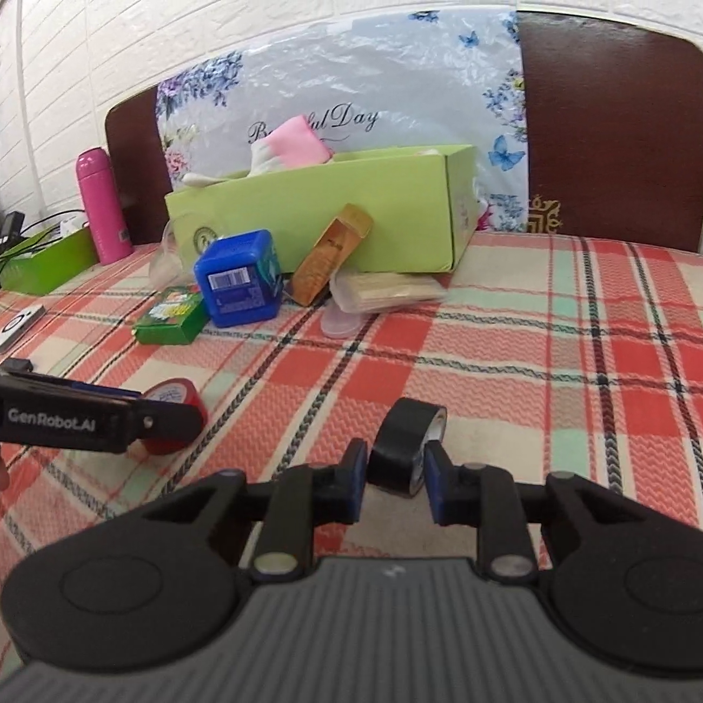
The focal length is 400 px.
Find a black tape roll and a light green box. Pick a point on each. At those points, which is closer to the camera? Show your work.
Black tape roll: at (411, 423), depth ≈ 13.7 cm
Light green box: at (420, 201), depth ≈ 26.8 cm
Comparison: 13.7 < 26.8
Answer: black tape roll
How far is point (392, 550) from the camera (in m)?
0.144
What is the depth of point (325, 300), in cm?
31.5
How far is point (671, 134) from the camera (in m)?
0.292
